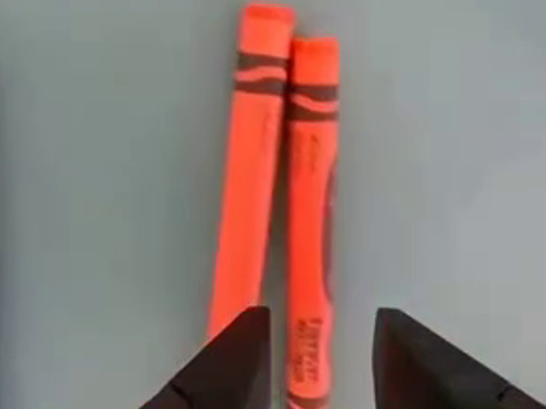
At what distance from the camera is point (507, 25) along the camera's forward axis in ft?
0.381

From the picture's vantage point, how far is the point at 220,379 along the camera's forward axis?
0.076 metres

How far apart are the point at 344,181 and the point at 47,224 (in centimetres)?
5.4

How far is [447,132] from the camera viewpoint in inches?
4.66

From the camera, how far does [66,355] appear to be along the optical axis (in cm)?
11.1

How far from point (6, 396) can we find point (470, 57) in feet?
0.352

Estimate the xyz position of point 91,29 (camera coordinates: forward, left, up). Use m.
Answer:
(0.099, 0.029, 0.028)

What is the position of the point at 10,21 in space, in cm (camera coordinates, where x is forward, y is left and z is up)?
(9.6, 4.2, 2.9)

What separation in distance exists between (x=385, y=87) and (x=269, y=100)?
24mm

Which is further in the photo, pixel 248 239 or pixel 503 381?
pixel 248 239

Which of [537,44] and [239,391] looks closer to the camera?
[239,391]

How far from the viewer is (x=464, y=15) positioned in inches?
4.48

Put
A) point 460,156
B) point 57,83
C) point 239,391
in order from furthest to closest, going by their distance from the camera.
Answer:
point 460,156
point 57,83
point 239,391

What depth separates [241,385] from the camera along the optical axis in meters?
0.076

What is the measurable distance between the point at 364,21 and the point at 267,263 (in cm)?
4.7

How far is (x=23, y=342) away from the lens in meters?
0.109

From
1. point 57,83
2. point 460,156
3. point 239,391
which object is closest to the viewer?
point 239,391

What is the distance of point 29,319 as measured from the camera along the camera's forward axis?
4.26 inches

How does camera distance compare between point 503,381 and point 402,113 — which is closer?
point 503,381

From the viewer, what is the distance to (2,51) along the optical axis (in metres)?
0.097

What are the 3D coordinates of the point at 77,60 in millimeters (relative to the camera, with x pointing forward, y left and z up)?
(100, 32, 23)

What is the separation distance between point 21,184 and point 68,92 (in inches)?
0.69

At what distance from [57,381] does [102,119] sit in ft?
0.164
